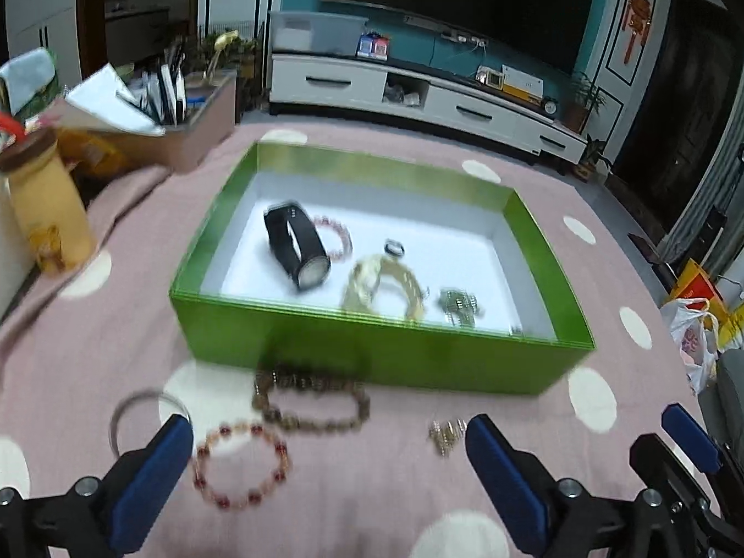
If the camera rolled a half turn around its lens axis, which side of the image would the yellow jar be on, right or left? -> right
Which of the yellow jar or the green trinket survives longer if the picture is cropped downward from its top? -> the green trinket
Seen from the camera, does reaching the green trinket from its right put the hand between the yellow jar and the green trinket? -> no
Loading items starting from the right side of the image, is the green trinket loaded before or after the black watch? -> before
